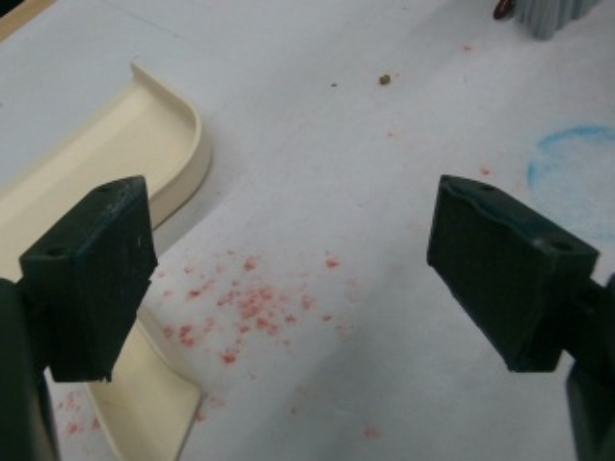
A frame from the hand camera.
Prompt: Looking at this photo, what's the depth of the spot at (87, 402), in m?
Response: Around 0.147 m.

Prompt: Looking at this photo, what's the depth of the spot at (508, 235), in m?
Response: Around 0.084 m.

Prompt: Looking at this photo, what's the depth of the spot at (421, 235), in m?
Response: Around 0.157 m.

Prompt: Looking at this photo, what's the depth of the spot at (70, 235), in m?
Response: Around 0.076 m.

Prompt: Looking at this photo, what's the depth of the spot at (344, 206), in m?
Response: Around 0.170 m.

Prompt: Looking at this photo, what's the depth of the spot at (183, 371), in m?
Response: Around 0.140 m.

